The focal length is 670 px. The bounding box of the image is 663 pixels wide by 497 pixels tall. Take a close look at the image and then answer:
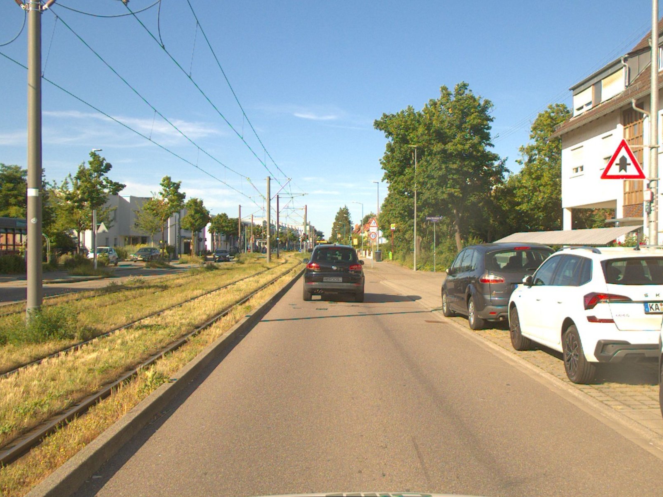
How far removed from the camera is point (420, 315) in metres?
16.2

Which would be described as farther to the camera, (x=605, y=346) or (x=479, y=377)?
(x=479, y=377)

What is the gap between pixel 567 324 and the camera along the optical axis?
8101 millimetres

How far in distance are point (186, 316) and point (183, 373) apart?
712 cm

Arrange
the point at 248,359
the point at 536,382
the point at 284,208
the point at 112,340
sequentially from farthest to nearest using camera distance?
the point at 284,208, the point at 112,340, the point at 248,359, the point at 536,382

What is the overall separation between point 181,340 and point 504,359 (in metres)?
5.44

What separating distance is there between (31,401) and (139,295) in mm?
15342

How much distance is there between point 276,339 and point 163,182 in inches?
1830

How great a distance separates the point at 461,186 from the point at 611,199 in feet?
59.7

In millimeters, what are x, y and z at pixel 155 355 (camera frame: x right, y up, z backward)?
(-2598, -1515, -9932)

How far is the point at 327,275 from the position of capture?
62.3ft

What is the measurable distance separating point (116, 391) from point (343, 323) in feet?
24.8

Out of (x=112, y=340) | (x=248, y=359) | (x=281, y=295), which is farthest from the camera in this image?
(x=281, y=295)

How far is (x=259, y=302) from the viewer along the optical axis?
18.3 meters

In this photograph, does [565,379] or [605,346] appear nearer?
[605,346]

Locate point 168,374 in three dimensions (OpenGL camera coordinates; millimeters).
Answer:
(-1894, -1392, -7825)

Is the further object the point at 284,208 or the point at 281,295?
the point at 284,208

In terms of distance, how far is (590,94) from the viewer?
102 ft

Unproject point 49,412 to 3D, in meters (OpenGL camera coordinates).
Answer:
(-2.68, -1.48, -6.40)

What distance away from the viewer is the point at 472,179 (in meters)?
46.1

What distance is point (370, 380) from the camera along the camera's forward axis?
797 cm

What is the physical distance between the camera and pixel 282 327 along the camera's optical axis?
13270mm

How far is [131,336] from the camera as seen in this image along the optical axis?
1148 cm
